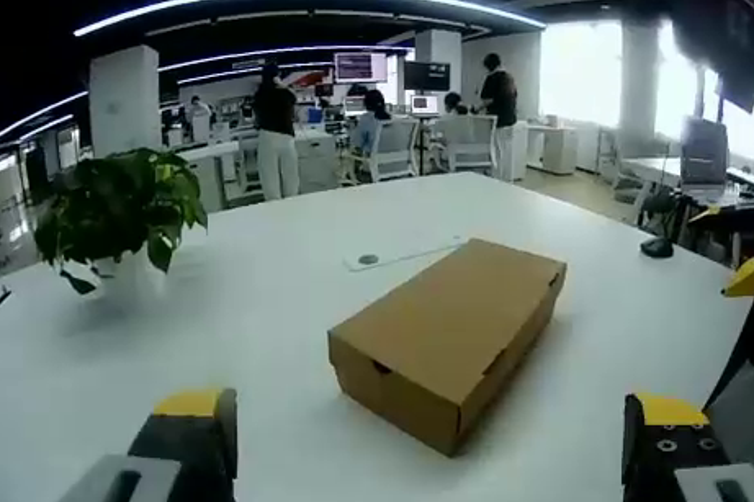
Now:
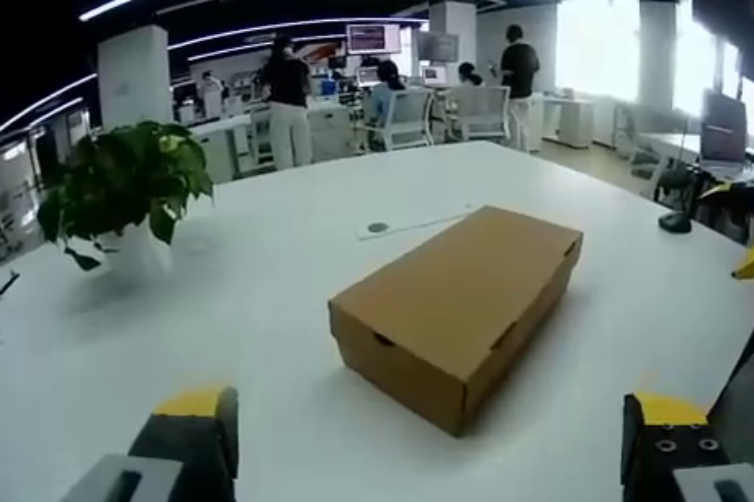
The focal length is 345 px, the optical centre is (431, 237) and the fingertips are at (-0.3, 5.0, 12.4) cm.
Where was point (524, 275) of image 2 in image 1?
[511, 305]
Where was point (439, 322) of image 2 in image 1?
[433, 351]
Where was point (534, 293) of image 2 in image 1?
[521, 322]
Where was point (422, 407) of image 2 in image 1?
[417, 430]
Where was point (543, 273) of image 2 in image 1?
[529, 303]
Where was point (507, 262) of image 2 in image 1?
[495, 293]
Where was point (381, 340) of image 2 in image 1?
[379, 368]
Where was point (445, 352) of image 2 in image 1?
[440, 378]
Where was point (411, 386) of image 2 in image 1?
[406, 411]
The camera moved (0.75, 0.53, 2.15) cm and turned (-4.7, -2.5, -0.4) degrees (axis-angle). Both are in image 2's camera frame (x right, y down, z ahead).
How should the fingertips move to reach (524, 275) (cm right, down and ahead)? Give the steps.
In image 1: (511, 305)
Lens distortion: small
With the camera's turn undone = (511, 305) rotated by (4.7, 2.5, 0.4) degrees = (526, 277)
Parallax in x = 526 - 524 = 2 px, too small to triangulate
Depth ~ 34.9 cm
Right of the camera ~ 9.6 cm
Down from the camera ~ 4.0 cm
Offset = (right, down, depth) - fingertips = (9.6, 4.0, 34.9) - (-0.3, 5.0, 12.4) = (9.9, -1.0, 22.5) cm
Between the fingers? no
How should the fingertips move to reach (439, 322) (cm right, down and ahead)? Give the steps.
In image 1: (433, 351)
Lens distortion: small
With the camera's turn undone = (433, 351) rotated by (4.7, 2.5, 0.4) degrees = (447, 321)
Parallax in x = 447 - 439 = 8 px, too small to triangulate
Depth ~ 28.8 cm
Right of the camera ~ 0.6 cm
Down from the camera ~ 7.3 cm
Offset = (right, down, depth) - fingertips = (0.6, 7.3, 28.8) - (-0.3, 5.0, 12.4) = (0.9, 2.3, 16.4) cm
Between the fingers? no
